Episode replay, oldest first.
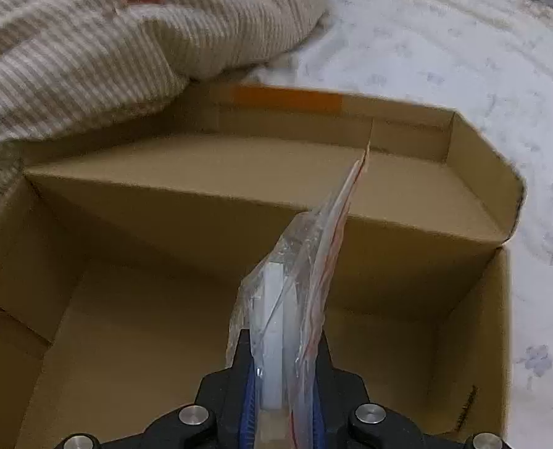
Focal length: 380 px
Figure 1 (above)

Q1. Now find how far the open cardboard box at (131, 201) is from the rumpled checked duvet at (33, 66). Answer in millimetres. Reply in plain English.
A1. Around 124 mm, point to point.

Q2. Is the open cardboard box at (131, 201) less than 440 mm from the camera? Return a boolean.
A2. True

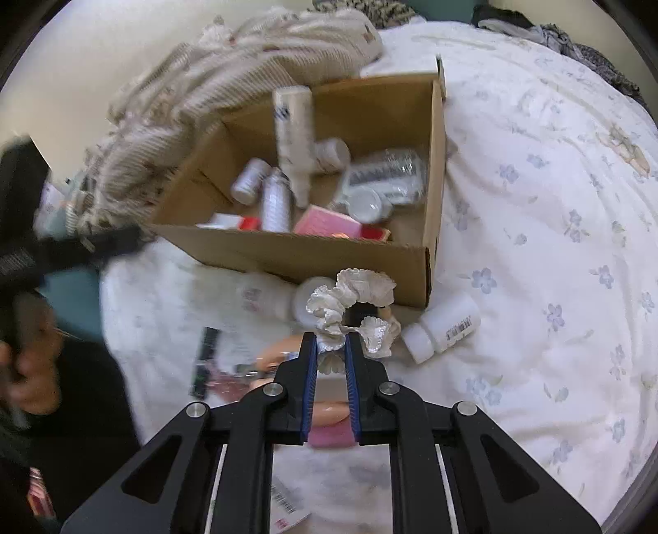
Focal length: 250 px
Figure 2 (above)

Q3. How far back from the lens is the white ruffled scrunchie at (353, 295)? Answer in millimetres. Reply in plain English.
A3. Around 143 mm.

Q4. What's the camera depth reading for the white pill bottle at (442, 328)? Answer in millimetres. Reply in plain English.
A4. Roughly 159 mm from the viewpoint.

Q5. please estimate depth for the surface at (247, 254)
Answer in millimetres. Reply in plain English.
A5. It's roughly 201 mm from the lens.

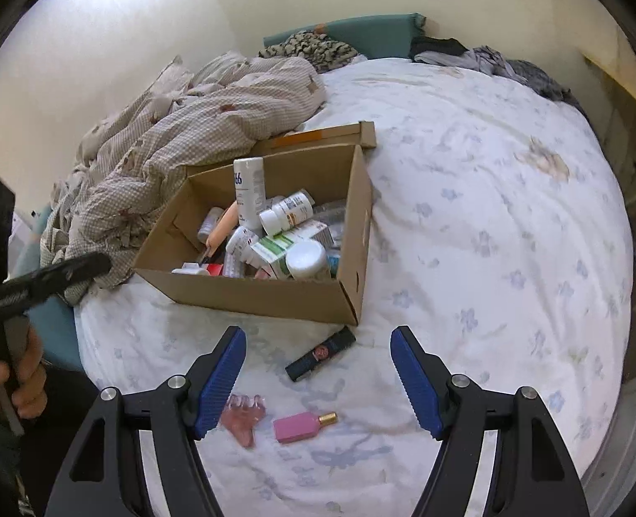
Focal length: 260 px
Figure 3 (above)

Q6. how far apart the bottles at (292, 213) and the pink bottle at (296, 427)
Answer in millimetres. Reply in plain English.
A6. Around 224 mm.

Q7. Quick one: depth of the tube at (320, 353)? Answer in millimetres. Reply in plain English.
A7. Close to 243 mm.

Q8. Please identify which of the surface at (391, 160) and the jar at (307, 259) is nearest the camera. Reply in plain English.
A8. The jar at (307, 259) is closer to the camera.

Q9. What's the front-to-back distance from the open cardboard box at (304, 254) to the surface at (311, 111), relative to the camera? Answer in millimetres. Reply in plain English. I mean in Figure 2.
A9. Around 54 mm deeper.

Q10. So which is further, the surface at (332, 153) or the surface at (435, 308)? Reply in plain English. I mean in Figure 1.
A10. Probably the surface at (332, 153).

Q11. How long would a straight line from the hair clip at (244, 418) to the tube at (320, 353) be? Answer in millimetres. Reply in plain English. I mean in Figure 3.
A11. The distance is about 106 mm.

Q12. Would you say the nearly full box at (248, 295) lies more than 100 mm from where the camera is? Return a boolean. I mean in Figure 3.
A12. True

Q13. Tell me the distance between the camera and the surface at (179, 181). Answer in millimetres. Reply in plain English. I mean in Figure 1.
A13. 191 mm, roughly.

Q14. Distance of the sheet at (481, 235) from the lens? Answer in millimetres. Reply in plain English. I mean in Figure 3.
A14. Close to 264 mm.

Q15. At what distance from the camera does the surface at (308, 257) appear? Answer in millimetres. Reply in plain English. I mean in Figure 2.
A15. It's 163 mm away.

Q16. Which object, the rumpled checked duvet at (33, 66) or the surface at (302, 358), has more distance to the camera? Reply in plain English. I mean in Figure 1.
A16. The rumpled checked duvet at (33, 66) is more distant.

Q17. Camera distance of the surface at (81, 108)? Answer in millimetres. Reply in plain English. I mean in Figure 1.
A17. Looks like 224 mm.

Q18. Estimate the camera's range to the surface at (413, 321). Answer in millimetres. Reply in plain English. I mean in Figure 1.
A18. 222 mm, roughly.

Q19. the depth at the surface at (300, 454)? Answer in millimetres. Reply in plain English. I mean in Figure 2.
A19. Close to 166 mm.

